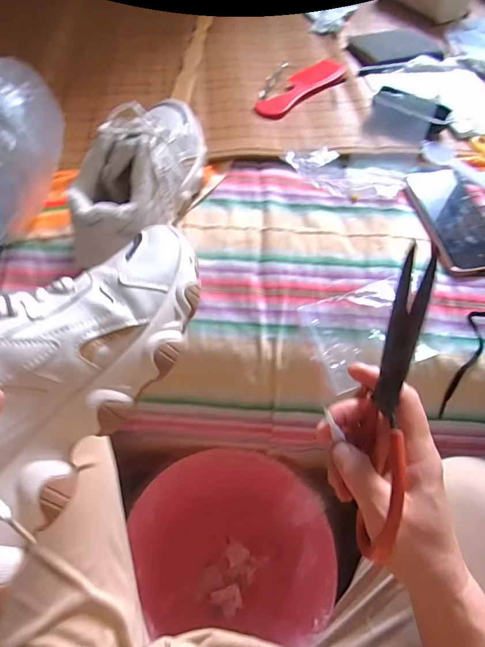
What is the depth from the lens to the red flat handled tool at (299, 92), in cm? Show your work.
Edge pixels: (257, 114), (342, 64)
True span across the view ≈ 16.2 cm
Span in the image = √((342 − 257)² + (114 − 64)²) = 99 px
Focal length ≈ 430 px
Distance = focal length × true span / span in the image = 430 × 16.2 / 99 = 70.4 cm
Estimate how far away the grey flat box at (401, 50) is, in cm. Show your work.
Edge pixels: (348, 51), (438, 42)
True span across the view ≈ 16.0 cm
Span in the image = √((438 − 348)² + (51 − 42)²) = 90 px
Distance = focal length × true span / span in the image = 430 × 16.0 / 90 = 76.4 cm
